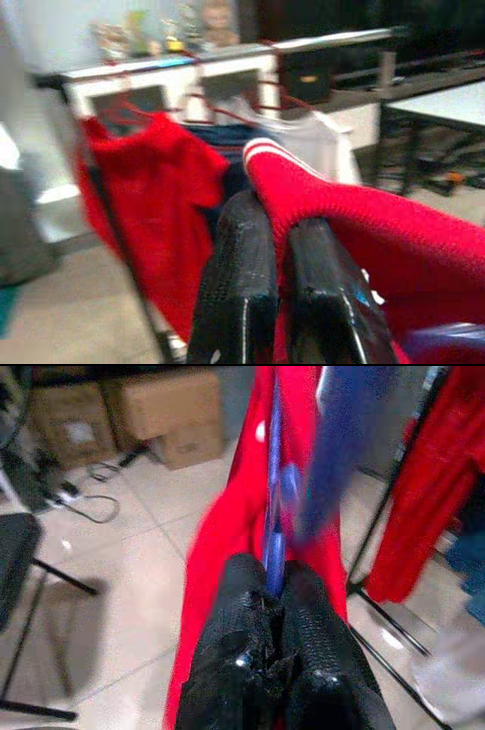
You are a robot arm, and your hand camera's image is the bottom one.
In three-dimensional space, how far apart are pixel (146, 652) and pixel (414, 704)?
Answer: 74.4 centimetres.
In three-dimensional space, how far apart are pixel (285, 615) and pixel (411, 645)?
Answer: 103.6 centimetres.
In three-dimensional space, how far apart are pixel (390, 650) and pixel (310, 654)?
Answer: 99.5 centimetres.
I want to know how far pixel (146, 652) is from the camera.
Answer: 88.9 centimetres.
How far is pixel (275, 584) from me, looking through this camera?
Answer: 7.7 centimetres.
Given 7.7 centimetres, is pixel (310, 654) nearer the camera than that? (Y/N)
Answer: Y.
